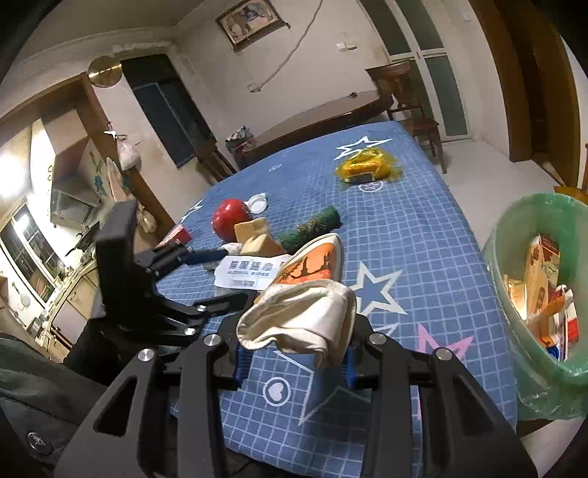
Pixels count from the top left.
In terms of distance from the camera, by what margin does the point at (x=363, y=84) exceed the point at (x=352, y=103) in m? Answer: 0.427
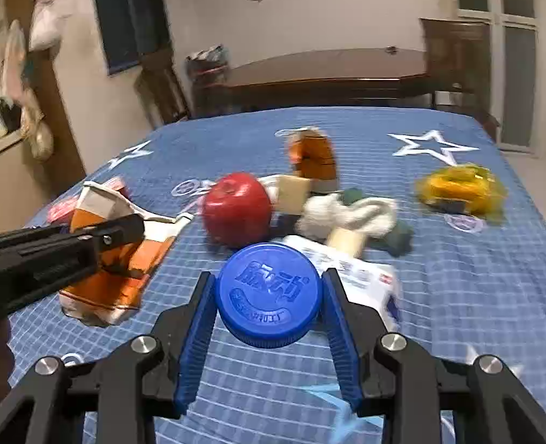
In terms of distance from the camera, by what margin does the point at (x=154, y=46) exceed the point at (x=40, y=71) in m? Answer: 0.799
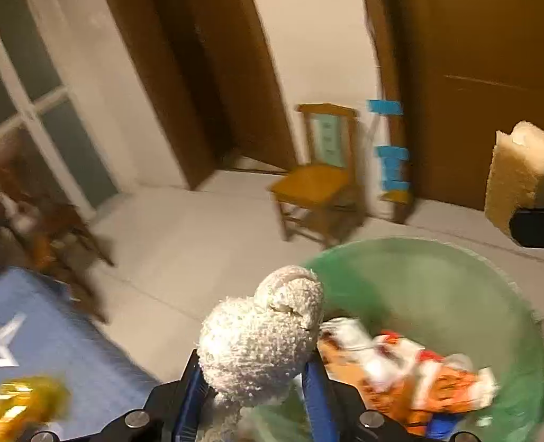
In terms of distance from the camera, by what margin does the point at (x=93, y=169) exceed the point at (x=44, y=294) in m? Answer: 1.630
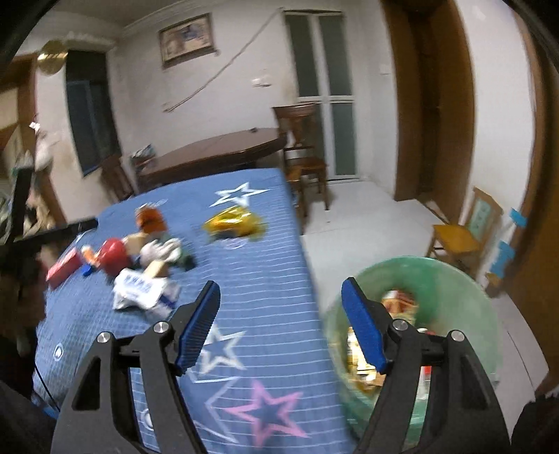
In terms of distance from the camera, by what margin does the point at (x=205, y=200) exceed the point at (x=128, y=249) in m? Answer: 0.220
